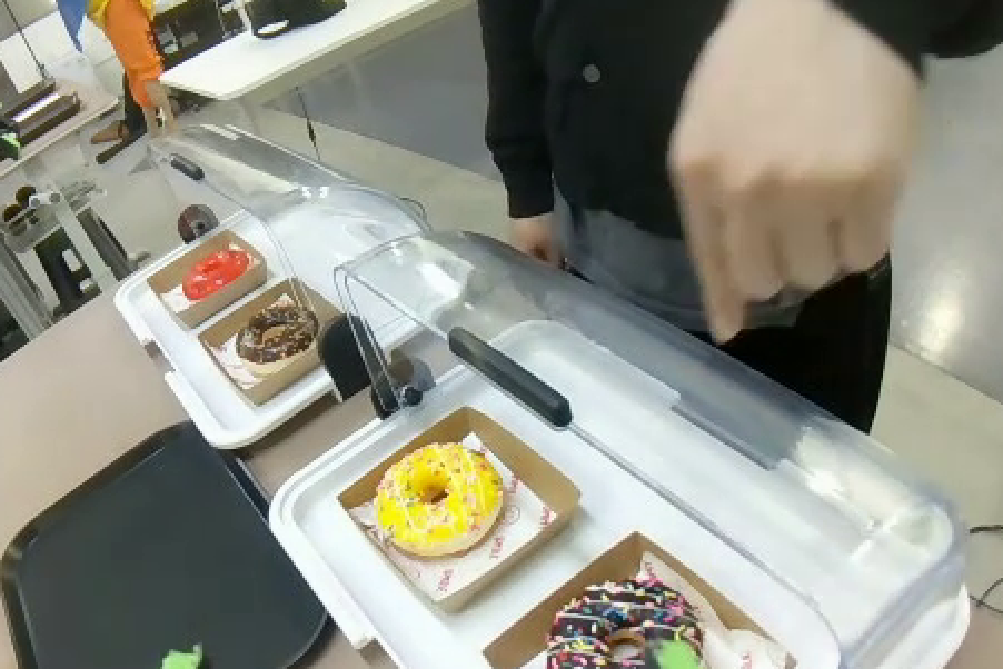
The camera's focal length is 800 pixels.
[INFO] true width of the yellow donut at (x=443, y=494): 9 centimeters.
[INFO] the black tray at (x=161, y=556) observed depth: 67 centimeters.
